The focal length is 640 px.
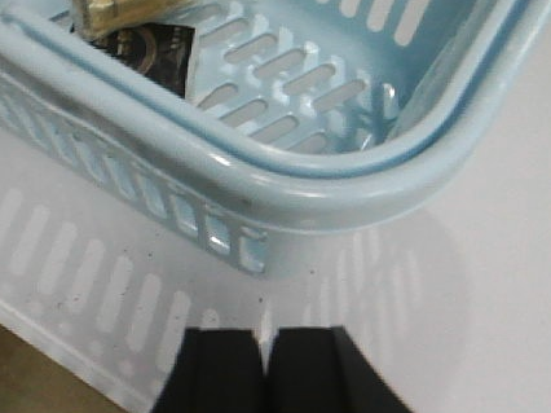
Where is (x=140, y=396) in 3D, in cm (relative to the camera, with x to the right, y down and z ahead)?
(-7.0, 9.8, 32.8)

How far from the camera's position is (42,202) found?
36.4cm

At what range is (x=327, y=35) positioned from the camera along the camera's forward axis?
0.41m

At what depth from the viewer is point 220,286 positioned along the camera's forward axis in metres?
0.35

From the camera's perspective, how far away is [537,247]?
379mm

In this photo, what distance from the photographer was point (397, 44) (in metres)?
0.39

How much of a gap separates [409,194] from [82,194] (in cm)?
24.1

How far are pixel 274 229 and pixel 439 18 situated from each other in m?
0.22

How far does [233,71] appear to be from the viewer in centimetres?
40.2

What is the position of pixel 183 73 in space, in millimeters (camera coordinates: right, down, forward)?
(-54, -78, 371)

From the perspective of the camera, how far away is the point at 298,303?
354 millimetres

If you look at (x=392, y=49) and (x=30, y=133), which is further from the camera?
(x=392, y=49)

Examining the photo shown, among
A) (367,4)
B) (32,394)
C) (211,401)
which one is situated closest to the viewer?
(211,401)

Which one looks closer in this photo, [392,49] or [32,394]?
[392,49]

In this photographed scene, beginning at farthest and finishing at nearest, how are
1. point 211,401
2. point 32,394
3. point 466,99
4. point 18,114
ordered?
1. point 32,394
2. point 18,114
3. point 466,99
4. point 211,401

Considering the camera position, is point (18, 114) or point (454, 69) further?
point (18, 114)

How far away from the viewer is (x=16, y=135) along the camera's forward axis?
14.79 inches

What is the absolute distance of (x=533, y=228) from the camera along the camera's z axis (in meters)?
0.38

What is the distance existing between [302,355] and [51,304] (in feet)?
0.89

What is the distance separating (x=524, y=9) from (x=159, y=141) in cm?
12.3

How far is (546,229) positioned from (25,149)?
1.025 ft

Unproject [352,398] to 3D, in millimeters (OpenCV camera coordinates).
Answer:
(10, 26, 87)

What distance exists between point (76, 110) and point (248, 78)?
8.79 inches
